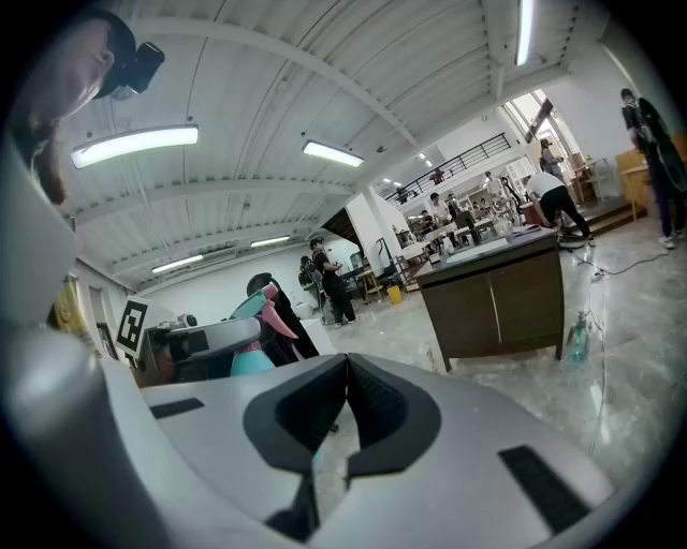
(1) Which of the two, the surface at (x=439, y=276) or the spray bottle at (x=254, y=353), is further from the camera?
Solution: the surface at (x=439, y=276)
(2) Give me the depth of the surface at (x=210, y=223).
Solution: 2.56 m
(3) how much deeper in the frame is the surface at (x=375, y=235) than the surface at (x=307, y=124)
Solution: 3.07 m
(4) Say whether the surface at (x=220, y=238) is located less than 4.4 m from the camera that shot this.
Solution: yes
